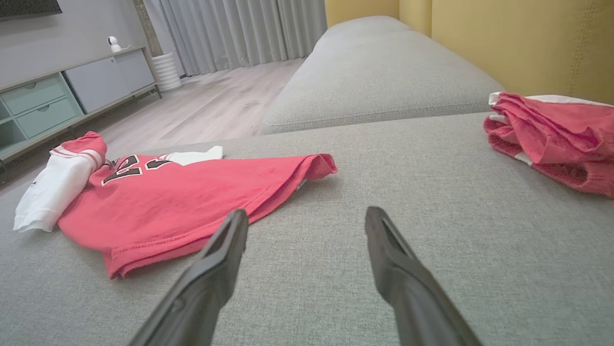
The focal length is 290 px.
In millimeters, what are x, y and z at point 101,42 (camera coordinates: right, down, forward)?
(-1934, -1230, 2736)

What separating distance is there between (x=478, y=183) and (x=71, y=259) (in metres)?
0.396

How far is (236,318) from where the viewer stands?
190 mm

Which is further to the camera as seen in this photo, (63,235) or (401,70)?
(401,70)

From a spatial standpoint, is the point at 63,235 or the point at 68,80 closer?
the point at 63,235

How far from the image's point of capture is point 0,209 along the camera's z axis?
0.417 m

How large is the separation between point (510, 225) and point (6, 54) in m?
2.967

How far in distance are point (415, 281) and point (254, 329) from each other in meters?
0.145

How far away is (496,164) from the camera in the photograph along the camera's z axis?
28.7 cm

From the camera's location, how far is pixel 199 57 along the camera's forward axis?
3.923 meters

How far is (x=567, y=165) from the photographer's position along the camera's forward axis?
0.250 m

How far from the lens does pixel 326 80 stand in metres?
0.770

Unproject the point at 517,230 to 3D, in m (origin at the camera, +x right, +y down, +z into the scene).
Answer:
(0.156, 0.042, 0.211)

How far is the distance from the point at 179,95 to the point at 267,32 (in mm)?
1387

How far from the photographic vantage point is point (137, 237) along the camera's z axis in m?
0.245

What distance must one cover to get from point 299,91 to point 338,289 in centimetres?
62.6

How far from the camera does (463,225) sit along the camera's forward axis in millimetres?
223

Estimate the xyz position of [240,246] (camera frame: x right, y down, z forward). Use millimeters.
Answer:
(-22, 24, 93)

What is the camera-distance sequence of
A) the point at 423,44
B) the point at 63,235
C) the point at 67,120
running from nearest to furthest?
the point at 63,235 → the point at 423,44 → the point at 67,120

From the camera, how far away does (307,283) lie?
20.2 centimetres

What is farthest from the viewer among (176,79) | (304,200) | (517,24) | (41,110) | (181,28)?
(181,28)

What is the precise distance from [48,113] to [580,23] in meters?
2.592
